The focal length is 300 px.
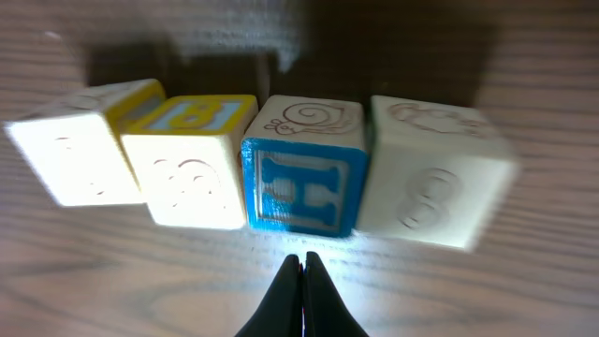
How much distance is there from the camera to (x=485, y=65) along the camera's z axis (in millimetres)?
83

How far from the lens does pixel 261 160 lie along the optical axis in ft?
0.245

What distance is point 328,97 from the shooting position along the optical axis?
0.095 meters

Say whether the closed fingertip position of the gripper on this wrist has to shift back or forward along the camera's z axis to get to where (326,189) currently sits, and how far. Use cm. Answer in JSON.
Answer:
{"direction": "back", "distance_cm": 1.9}

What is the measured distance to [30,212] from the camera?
0.148 metres

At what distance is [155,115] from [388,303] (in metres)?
0.127

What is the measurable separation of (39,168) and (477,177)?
0.381 ft

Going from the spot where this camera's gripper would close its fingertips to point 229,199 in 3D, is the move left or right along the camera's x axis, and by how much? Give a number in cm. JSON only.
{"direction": "left", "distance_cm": 1.8}

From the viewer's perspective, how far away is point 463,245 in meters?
0.078

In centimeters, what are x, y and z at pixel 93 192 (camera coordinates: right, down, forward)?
(-6.0, 0.7, 8.8)

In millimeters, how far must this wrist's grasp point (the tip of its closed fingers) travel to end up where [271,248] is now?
41

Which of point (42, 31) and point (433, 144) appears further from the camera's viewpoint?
point (42, 31)

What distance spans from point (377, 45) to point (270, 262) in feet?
0.331

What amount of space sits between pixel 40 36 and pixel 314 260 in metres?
0.113

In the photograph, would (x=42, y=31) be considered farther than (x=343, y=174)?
Yes

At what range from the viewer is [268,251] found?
0.445 feet

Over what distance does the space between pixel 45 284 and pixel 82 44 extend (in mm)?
161

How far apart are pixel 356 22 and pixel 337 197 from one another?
0.157ft

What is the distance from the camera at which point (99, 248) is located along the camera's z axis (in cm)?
15.4

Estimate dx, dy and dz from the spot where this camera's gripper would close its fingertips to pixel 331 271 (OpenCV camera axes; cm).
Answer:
(1.6, 1.2, 4.1)

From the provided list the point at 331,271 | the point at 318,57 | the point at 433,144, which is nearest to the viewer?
the point at 433,144

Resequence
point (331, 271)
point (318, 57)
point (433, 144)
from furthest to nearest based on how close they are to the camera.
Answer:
point (331, 271) → point (318, 57) → point (433, 144)

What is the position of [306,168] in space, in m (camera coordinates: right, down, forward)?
(0.002, 0.000, 0.074)

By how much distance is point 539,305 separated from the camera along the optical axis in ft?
0.418

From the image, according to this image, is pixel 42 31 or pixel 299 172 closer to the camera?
pixel 299 172

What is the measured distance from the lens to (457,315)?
0.455ft

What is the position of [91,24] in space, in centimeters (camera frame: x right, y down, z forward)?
(-6.4, -4.5, 9.4)
